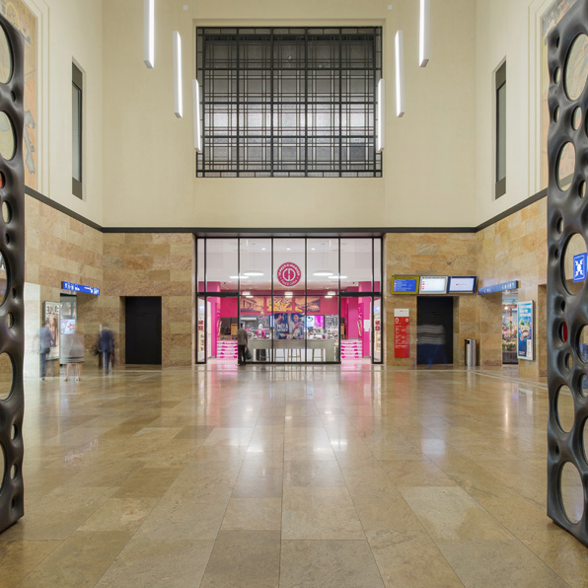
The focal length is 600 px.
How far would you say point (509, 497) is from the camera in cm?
544

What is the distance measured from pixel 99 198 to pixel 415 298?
491 inches

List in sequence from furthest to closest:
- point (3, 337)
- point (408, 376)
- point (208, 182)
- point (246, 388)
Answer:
point (208, 182), point (408, 376), point (246, 388), point (3, 337)

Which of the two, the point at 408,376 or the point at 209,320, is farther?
the point at 209,320

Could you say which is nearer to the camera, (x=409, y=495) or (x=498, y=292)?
(x=409, y=495)

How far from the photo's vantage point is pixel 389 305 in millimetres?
22693

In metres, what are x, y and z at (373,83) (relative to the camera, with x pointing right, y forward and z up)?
(3.09, 22.85, 8.20)

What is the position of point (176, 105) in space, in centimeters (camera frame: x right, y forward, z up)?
(-311, 1548, 499)

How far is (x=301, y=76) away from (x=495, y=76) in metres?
7.18

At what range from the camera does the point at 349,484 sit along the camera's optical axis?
5.86m

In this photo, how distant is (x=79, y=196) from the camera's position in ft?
66.8

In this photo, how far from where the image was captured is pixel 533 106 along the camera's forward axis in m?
17.6

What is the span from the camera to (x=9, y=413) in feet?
15.1

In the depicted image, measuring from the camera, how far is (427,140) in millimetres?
22548

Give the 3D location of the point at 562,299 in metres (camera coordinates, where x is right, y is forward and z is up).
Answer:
(2.10, 4.70, -0.04)

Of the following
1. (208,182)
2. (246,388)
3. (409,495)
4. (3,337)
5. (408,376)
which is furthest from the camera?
(208,182)

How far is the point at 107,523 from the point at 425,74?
70.1ft

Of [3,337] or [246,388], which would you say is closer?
[3,337]

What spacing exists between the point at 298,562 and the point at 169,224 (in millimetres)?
19602

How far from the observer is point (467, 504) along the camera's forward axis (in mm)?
5239

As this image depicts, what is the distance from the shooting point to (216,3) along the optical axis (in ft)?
73.2

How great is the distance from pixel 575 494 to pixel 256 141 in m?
19.4

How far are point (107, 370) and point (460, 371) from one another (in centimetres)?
1192
